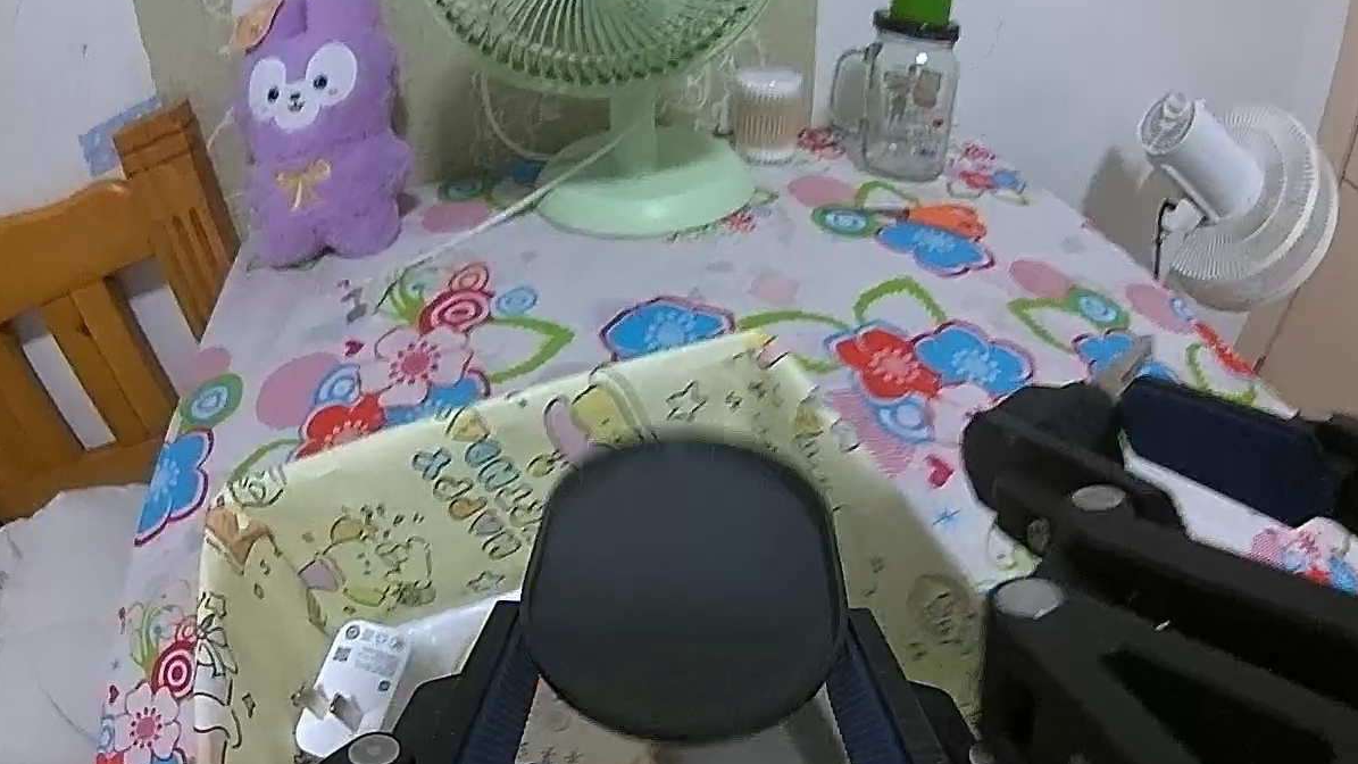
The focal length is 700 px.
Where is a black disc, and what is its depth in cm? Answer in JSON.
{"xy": [684, 599], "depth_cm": 11.6}
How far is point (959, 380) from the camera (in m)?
0.363
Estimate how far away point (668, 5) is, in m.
0.340
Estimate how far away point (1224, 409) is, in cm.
10.4
